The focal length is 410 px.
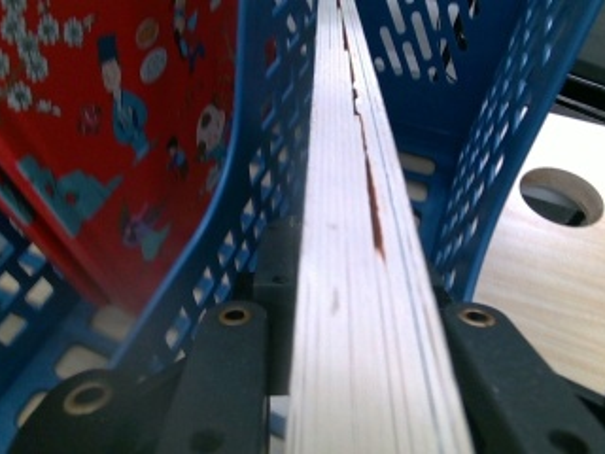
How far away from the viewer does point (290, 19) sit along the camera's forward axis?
0.145m

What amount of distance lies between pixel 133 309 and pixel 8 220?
0.067 metres

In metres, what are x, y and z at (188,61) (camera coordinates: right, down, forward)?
(-0.051, -0.073, 0.180)

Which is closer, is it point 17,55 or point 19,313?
point 17,55

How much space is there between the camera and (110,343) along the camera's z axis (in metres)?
0.196

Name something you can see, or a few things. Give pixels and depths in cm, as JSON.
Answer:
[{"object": "red cover", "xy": [110, 114], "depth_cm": 14.5}]

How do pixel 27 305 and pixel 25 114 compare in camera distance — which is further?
pixel 27 305

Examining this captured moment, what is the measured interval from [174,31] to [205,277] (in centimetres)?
10.0

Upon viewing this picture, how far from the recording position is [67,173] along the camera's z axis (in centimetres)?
13.4

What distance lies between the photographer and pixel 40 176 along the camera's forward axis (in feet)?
0.410

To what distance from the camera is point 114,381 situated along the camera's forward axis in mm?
62

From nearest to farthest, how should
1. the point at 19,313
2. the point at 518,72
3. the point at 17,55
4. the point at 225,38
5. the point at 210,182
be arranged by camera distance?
the point at 17,55 < the point at 518,72 < the point at 19,313 < the point at 225,38 < the point at 210,182

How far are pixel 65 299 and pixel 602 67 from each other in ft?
3.203

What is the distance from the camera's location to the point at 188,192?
0.210 meters

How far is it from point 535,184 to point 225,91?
217 mm

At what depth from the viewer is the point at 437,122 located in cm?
27.0

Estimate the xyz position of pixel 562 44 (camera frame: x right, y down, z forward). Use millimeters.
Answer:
(65, -46, 104)

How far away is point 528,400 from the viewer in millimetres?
56
